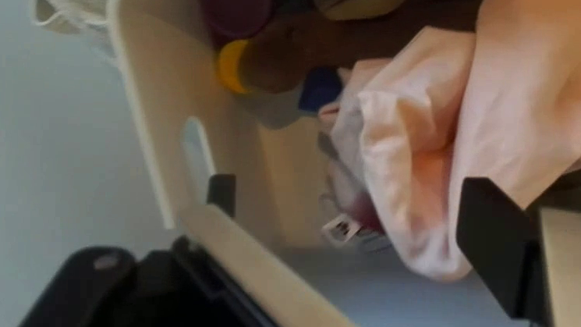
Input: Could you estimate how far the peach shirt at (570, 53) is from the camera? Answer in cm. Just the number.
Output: 29.7
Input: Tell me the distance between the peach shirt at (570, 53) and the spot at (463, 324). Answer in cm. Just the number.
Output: 19.6
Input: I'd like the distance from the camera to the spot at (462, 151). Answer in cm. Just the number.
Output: 30.6
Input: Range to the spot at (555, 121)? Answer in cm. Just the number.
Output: 29.5
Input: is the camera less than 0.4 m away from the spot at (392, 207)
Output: yes
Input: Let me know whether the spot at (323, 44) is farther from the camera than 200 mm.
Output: yes
